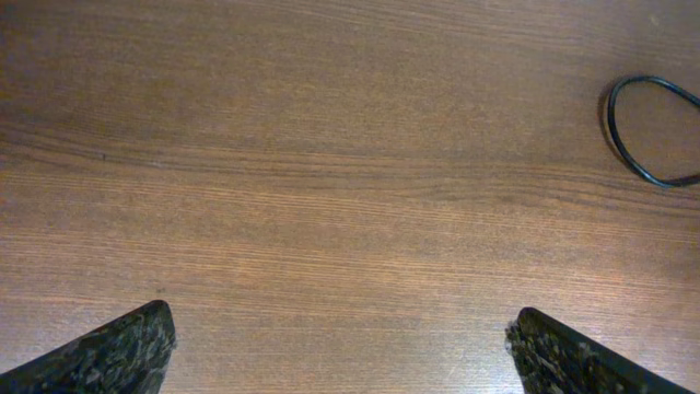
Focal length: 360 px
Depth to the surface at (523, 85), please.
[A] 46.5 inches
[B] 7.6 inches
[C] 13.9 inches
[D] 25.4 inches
C
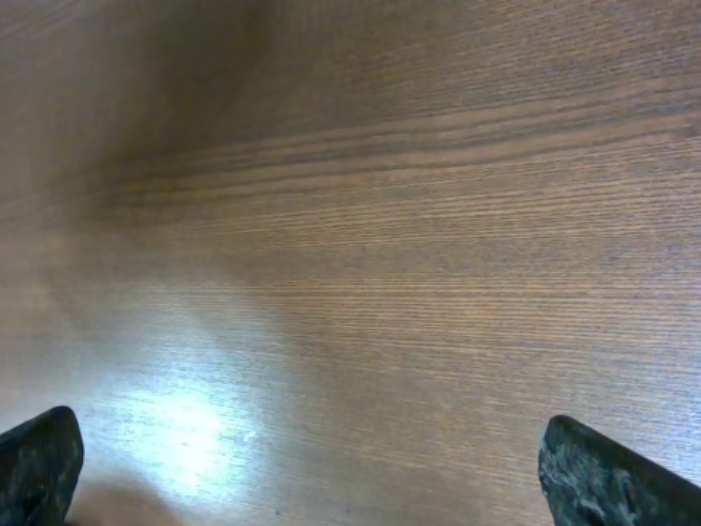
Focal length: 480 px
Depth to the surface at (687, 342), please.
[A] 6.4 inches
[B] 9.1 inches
B
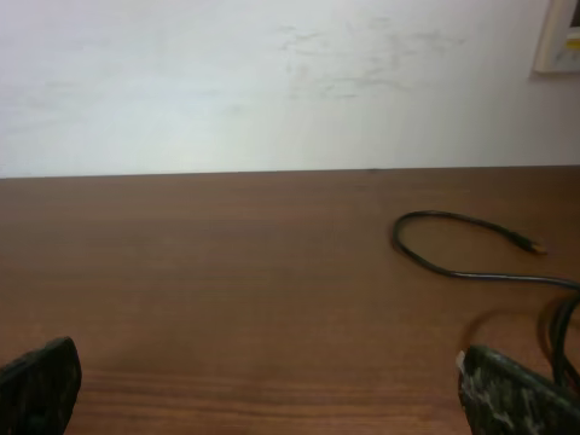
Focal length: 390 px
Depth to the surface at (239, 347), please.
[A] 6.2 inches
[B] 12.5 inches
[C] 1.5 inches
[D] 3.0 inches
B
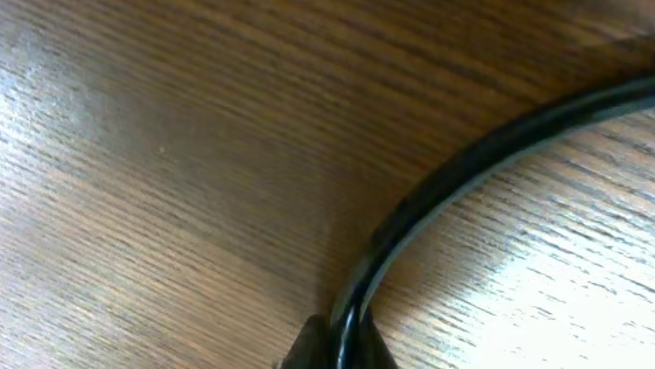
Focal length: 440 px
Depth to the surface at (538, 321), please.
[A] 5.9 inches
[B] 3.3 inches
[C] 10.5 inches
B
